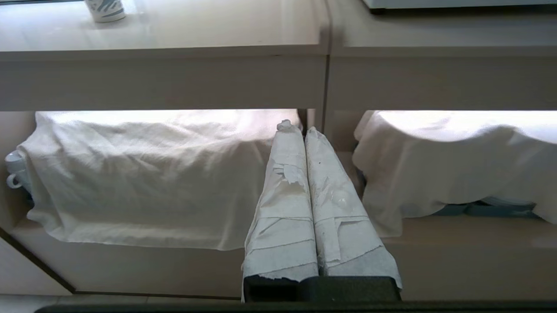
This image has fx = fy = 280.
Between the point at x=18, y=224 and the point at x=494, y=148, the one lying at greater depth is the point at x=18, y=224.
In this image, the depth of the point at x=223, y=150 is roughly 68.5 cm.
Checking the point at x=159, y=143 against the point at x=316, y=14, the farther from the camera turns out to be the point at x=159, y=143.
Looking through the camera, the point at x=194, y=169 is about 70.2 cm away.
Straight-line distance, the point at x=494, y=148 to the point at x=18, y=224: 122.0 cm.
